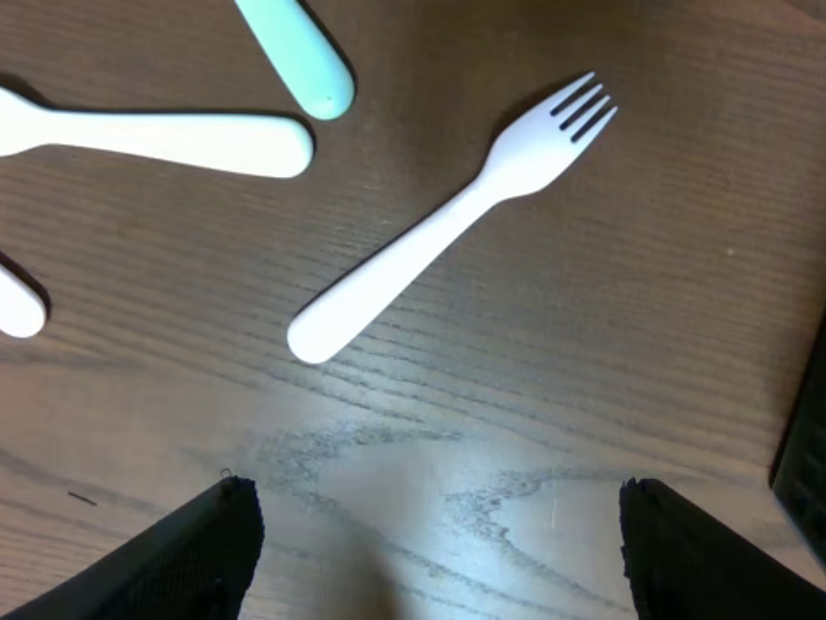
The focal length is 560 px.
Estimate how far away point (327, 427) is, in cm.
24.5
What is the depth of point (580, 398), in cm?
23.9
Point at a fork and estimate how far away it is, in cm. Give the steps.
Position in the image: (546, 138)
Edges: (297, 357), (597, 95)
Apparent size = sqrt((597 - 297)**2 + (357 - 95)**2) = 398 px
Actual size ~ 15.8 cm
Depth = focal length * actual size / apparent size = 560 * 15.8 / 398 = 22.2 cm
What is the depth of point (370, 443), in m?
0.246
